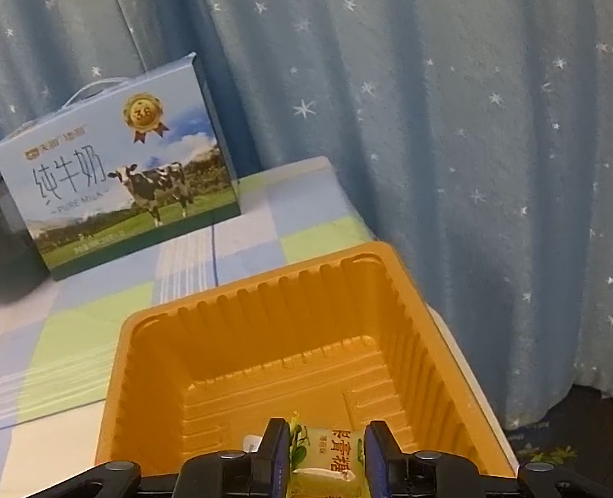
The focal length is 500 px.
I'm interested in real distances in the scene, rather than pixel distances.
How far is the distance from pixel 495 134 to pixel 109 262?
58.1cm

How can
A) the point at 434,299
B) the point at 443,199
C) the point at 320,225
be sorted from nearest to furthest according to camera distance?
1. the point at 320,225
2. the point at 443,199
3. the point at 434,299

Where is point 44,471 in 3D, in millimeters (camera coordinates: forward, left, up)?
(345, 216, -173)

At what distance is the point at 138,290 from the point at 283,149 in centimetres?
34.7

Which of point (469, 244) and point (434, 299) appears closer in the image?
point (469, 244)

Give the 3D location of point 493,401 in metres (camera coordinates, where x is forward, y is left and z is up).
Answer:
(1.040, -0.416, -0.331)

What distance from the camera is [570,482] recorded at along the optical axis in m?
0.074

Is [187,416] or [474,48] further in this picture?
[474,48]

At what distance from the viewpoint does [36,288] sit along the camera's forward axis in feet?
2.056

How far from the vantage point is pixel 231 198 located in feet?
2.060

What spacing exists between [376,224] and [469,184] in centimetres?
17.0

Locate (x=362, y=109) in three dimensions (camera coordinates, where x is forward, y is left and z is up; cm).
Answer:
(74.7, -8.2, 21.2)

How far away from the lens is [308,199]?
24.87 inches

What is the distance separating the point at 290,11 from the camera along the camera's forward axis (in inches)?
27.35

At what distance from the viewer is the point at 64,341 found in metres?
0.498

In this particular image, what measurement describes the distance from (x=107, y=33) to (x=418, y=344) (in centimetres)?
63.5

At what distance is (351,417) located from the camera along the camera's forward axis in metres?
0.328

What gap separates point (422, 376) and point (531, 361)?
2.603 feet

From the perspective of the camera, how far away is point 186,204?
2.033ft

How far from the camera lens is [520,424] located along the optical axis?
1063 millimetres

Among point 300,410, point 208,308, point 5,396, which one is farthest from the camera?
point 5,396

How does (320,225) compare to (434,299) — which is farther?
(434,299)

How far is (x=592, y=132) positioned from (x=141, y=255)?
736 mm
